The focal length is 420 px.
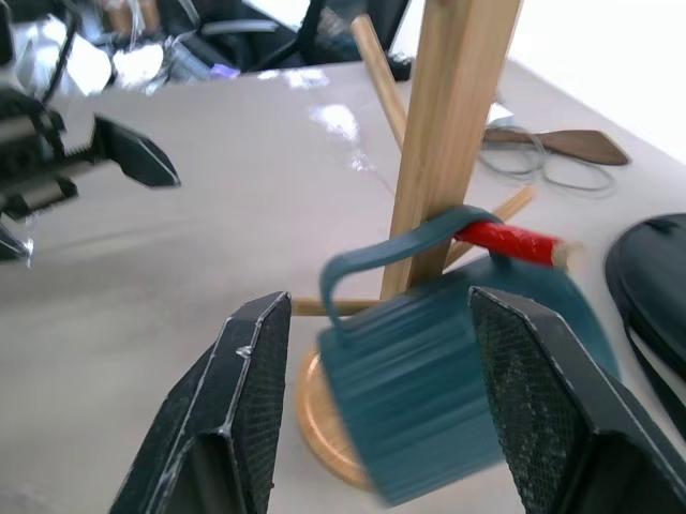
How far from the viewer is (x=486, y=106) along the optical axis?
15.2cm

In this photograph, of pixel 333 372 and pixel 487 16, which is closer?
pixel 487 16

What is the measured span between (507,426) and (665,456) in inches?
1.10

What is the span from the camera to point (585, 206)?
45.4 centimetres

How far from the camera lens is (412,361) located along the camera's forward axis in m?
0.16

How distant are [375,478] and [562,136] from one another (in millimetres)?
513

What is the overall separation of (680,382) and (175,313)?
0.38 meters

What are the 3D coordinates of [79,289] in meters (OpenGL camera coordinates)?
(-0.206, -0.027, -0.334)

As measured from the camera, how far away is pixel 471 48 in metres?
0.14

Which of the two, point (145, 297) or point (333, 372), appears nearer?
point (333, 372)

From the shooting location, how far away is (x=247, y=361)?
0.07 metres

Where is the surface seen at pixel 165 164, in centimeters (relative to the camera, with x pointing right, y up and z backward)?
(-8.9, 4.8, -21.7)

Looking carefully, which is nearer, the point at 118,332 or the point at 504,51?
the point at 504,51

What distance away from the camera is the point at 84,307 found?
32.3 centimetres

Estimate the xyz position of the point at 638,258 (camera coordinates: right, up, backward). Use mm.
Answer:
(264, -2, -368)

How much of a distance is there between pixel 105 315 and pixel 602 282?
1.388 ft

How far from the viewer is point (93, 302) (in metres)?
0.33

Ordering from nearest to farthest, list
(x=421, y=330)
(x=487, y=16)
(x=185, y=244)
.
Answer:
(x=487, y=16), (x=421, y=330), (x=185, y=244)

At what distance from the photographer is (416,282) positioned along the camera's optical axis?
20.2 centimetres

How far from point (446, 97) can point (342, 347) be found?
105mm

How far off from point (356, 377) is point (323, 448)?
11.2 cm

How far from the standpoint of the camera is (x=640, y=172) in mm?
499

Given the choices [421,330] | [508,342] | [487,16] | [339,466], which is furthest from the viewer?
[339,466]
